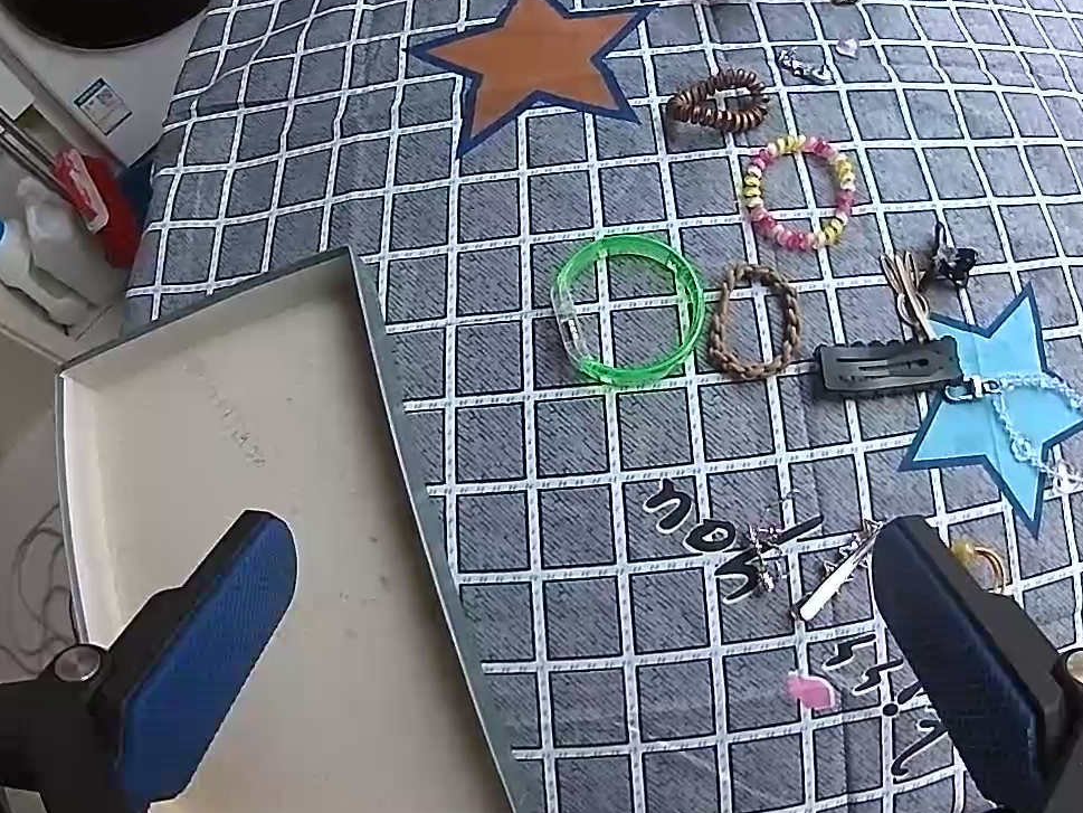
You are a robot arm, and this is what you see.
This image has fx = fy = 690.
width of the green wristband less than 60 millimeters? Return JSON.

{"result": false}

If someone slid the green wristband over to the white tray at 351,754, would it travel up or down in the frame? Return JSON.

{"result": "down"}

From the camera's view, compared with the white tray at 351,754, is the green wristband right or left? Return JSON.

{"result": "right"}

